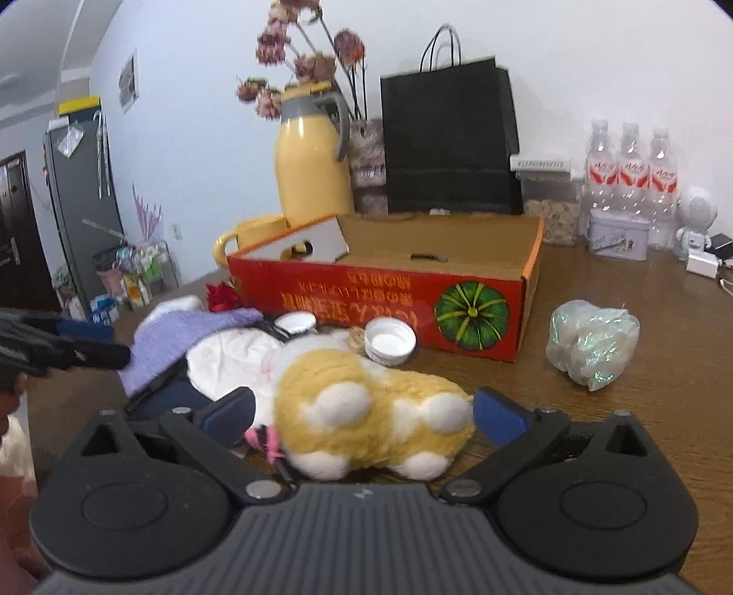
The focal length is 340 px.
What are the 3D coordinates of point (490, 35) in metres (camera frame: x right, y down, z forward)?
(0.248, -0.540, 0.488)

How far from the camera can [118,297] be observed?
197.2 centimetres

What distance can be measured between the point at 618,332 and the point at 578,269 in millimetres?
274

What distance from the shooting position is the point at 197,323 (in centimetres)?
26.4

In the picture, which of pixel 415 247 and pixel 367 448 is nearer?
pixel 367 448

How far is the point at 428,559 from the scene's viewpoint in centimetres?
3.9

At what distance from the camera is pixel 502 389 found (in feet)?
0.740

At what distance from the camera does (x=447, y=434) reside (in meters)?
0.154

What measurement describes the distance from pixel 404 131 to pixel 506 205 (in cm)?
24.3

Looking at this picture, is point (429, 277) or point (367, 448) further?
point (429, 277)

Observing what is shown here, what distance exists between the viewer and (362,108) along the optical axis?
60.9 centimetres

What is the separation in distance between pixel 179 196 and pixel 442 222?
1.462 metres

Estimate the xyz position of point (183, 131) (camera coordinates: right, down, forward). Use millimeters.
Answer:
(-809, -778, 1217)

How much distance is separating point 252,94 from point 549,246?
2.407ft

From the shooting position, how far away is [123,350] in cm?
18.1

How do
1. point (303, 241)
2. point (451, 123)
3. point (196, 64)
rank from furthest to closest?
point (196, 64) > point (451, 123) > point (303, 241)

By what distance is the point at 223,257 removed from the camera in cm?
55.1
